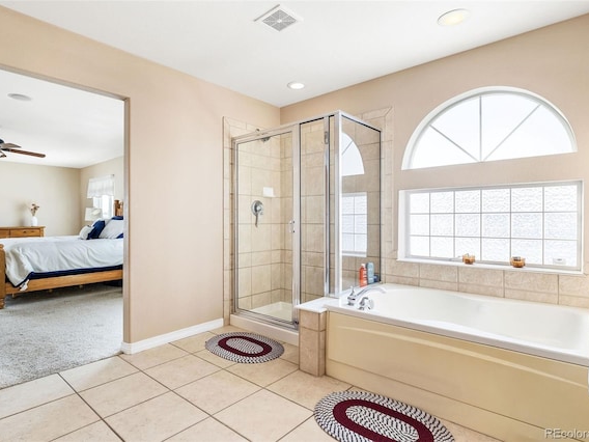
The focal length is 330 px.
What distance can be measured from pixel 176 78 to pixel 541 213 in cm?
333

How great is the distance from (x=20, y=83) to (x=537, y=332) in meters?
5.06

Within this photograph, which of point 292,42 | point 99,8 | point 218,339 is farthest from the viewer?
point 218,339

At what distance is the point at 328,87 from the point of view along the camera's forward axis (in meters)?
3.59

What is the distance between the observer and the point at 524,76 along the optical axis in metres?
2.60

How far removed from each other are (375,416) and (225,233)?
7.42ft

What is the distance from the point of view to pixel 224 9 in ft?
7.22

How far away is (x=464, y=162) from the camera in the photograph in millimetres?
2949

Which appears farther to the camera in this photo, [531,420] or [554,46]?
[554,46]

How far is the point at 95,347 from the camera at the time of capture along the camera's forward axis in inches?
114

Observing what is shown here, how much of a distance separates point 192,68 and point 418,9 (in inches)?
77.8

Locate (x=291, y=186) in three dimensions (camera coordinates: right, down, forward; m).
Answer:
(-0.03, -0.34, 3.28)

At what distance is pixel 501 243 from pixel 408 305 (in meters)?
0.92

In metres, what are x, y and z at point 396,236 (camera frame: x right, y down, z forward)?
(0.97, 0.14, 3.20)

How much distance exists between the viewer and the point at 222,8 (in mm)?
2191

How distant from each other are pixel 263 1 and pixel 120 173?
19.5ft

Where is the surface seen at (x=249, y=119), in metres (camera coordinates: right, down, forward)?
(-0.53, -1.18, 3.83)

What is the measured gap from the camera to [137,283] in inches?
110

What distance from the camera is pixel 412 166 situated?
3.21 m

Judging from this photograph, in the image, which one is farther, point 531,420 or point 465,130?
point 465,130

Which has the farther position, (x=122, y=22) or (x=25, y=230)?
(x=25, y=230)

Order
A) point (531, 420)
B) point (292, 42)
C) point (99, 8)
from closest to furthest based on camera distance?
point (531, 420) < point (99, 8) < point (292, 42)

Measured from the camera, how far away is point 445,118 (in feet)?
10.1
